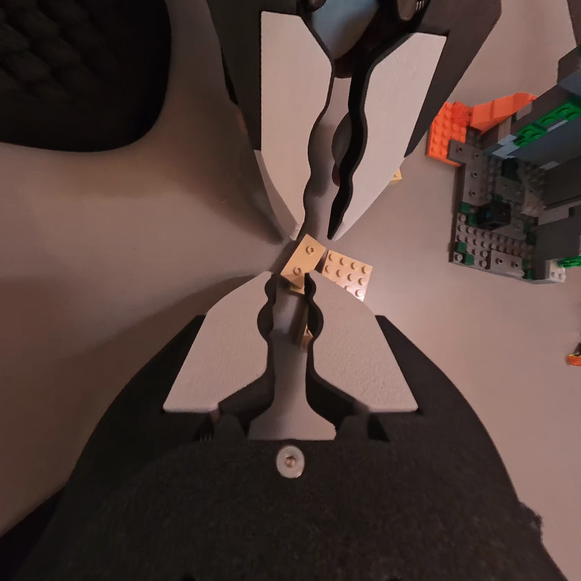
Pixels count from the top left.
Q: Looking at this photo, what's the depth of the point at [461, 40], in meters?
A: 0.089m
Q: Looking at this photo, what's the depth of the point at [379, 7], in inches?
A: 3.6in
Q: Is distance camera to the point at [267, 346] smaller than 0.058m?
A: no
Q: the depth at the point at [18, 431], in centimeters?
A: 12.3cm
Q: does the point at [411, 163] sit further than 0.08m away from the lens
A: yes
